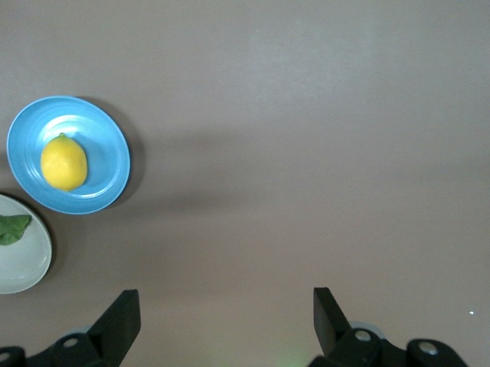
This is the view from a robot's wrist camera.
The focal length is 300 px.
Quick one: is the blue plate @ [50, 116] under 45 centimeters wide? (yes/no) yes
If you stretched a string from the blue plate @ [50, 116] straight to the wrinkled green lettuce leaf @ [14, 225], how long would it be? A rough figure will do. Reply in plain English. Best guess: 20 centimeters.
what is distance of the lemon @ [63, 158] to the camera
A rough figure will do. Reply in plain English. It's about 45 centimeters away.
